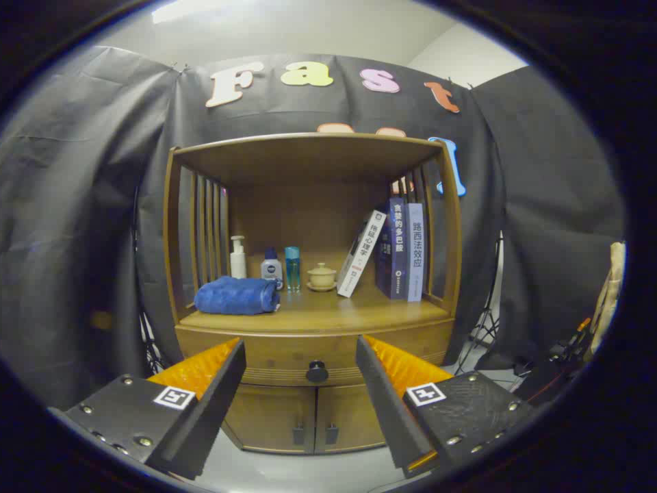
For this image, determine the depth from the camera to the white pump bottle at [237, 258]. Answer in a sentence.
The depth of the white pump bottle at [237, 258] is 61 centimeters.

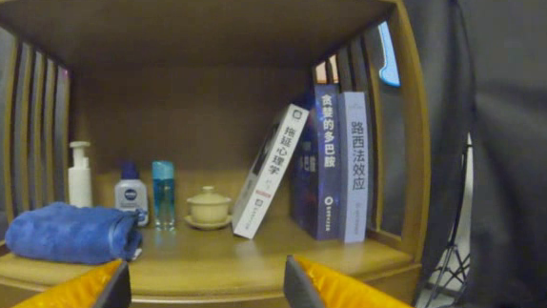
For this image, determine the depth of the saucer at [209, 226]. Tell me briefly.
The depth of the saucer at [209, 226] is 52 centimeters.

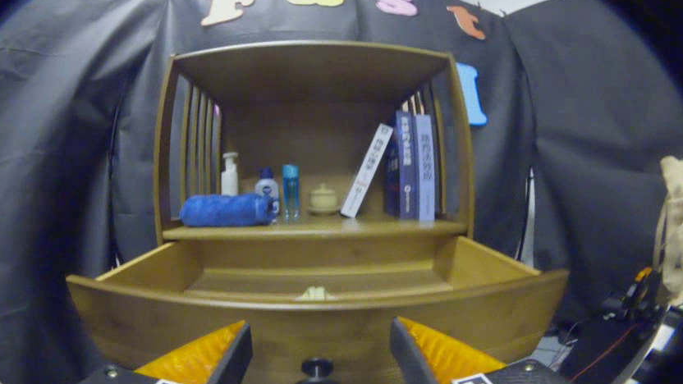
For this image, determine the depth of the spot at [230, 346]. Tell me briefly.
The depth of the spot at [230, 346] is 9 centimeters.

